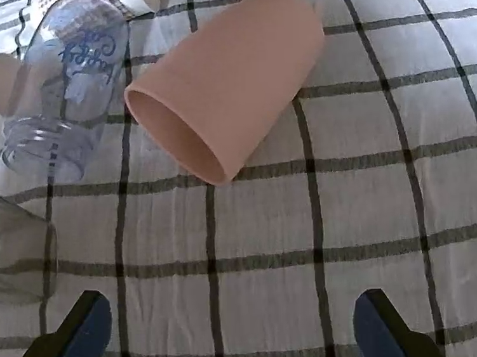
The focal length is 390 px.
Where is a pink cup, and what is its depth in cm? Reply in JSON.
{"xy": [210, 100], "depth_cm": 17.5}
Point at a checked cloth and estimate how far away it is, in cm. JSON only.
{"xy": [443, 163], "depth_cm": 20.7}
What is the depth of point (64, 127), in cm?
20.6
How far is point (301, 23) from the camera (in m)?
0.202
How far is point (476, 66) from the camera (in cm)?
22.4
